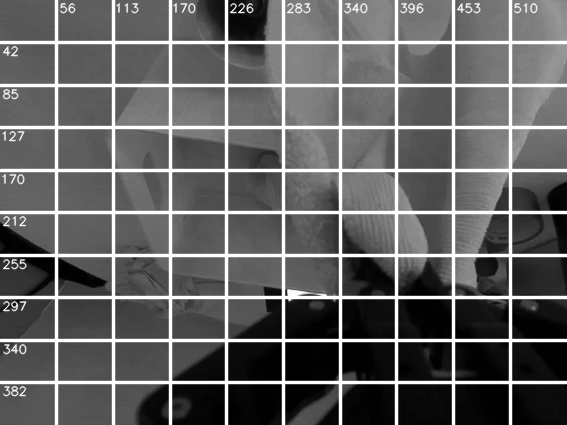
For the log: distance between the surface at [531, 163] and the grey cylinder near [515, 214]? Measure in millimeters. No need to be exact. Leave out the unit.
82
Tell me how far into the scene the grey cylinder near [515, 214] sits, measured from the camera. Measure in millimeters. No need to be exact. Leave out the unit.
619
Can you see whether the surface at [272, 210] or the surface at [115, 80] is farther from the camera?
surface at [272, 210]
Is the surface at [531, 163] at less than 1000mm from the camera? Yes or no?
Yes.
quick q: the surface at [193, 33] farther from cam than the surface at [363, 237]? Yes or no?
Yes.
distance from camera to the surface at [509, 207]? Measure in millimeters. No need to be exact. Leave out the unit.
621
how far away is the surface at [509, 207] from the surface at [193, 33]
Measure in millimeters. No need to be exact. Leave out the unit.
494
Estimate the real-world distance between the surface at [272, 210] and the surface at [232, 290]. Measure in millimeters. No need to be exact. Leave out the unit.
371
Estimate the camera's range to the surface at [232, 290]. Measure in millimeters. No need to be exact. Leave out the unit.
995
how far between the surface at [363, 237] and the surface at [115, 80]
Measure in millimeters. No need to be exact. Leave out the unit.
531
